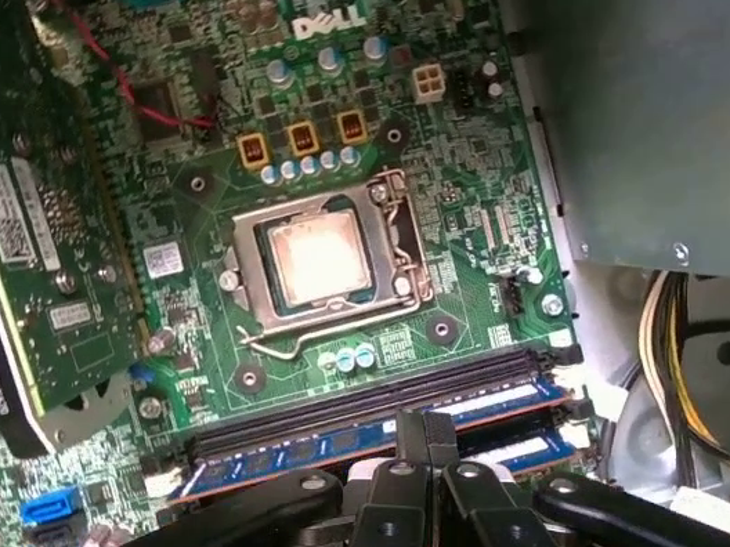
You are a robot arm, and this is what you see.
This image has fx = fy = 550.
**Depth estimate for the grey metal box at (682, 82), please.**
12.3 cm

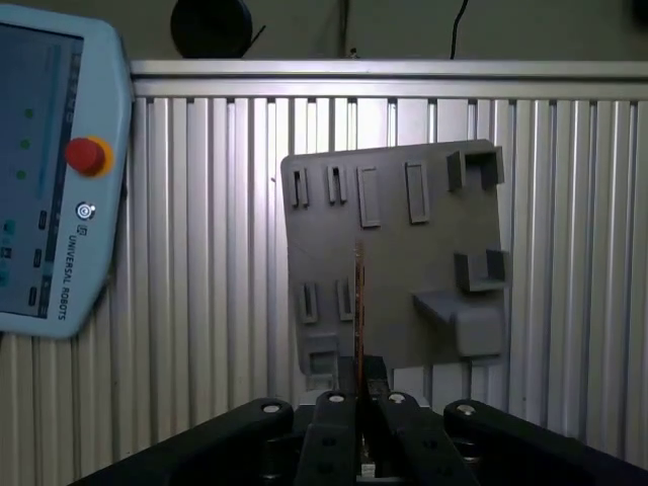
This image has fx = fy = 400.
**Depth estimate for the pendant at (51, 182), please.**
36.4 cm

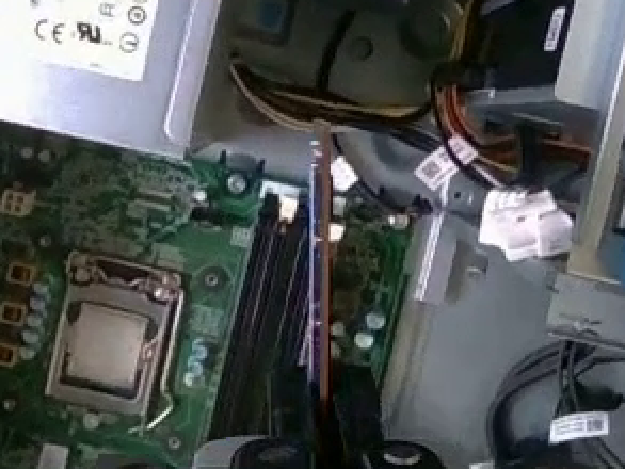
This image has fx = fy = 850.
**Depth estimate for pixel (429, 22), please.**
37.3 cm

